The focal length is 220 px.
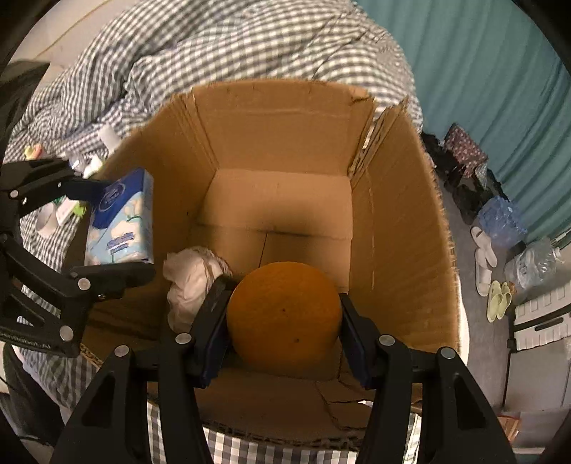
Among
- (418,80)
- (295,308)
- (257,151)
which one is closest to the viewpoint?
(295,308)

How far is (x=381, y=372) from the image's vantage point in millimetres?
61

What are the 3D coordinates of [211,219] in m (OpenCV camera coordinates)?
(-0.100, -0.027, 0.286)

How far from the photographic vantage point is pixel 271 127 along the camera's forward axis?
250 mm

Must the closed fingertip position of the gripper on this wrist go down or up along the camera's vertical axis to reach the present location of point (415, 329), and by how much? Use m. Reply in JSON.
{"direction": "down", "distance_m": 0.020}

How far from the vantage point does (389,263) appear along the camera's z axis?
16.7cm

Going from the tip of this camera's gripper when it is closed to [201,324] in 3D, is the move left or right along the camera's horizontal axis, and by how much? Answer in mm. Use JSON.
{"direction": "left", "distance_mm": 37}

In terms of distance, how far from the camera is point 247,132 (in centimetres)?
26.0

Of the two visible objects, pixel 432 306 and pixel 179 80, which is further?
pixel 179 80

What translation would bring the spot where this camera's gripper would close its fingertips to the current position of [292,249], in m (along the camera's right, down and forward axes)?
(0.008, -0.024, 0.136)

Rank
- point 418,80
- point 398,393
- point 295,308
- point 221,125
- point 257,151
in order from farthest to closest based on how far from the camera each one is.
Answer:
1. point 418,80
2. point 257,151
3. point 221,125
4. point 295,308
5. point 398,393

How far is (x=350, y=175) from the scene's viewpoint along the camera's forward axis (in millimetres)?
300

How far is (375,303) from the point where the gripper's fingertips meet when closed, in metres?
0.089

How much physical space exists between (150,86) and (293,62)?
0.261 meters

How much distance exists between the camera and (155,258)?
0.213m

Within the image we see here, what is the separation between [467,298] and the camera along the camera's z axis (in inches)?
32.28

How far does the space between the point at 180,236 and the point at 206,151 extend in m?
0.125

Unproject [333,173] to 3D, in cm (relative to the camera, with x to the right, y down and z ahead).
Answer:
(6.9, -9.6, 30.7)

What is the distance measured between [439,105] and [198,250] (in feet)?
5.493

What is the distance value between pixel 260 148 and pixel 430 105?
149.7 centimetres

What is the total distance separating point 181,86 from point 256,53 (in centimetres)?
13.3

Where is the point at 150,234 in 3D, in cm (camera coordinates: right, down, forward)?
(-8.0, -0.3, 11.4)

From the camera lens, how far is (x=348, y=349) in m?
0.084

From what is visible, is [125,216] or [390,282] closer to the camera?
[125,216]

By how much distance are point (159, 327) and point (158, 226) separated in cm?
11.8

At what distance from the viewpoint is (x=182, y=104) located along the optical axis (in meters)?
0.207

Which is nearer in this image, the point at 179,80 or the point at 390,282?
the point at 390,282
